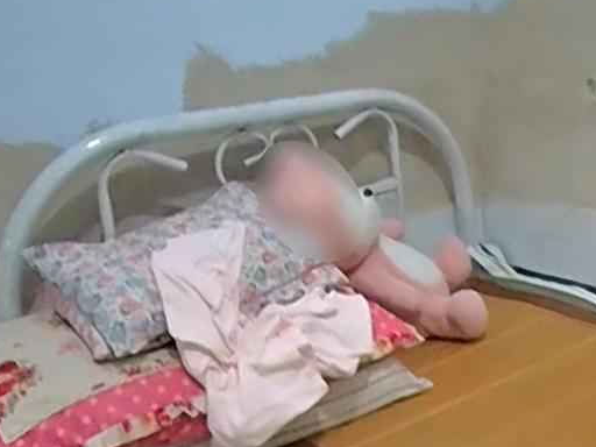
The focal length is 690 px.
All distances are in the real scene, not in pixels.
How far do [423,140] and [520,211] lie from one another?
33.4 centimetres

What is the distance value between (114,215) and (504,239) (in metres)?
1.052

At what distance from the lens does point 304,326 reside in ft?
3.907

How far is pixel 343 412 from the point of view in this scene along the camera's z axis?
1191mm

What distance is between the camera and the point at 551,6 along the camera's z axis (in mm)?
1562

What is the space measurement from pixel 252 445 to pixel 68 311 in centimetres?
39.5

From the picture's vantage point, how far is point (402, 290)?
142.2 cm

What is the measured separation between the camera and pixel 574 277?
1.754 m

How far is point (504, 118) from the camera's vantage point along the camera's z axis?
1776 millimetres

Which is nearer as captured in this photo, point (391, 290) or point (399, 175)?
point (391, 290)

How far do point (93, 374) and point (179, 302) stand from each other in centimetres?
16.8

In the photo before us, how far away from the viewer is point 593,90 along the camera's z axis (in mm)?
1612

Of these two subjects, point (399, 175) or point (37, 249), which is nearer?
point (37, 249)

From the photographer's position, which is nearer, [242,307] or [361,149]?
[242,307]

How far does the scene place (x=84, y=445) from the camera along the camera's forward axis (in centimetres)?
96.7

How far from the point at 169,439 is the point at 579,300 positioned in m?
1.148

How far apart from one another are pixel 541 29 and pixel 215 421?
117.5 cm

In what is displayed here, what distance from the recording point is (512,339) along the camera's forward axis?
1460mm

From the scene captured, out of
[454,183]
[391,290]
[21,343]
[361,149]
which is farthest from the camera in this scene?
[454,183]

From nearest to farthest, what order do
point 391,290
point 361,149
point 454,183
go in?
point 391,290, point 361,149, point 454,183

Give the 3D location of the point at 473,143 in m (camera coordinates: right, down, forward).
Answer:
(0.470, -0.214, 1.843)

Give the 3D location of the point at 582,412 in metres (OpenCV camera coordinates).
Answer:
(0.481, 0.320, 1.156)

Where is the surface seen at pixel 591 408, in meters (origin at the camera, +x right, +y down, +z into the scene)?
(0.501, 0.315, 1.166)
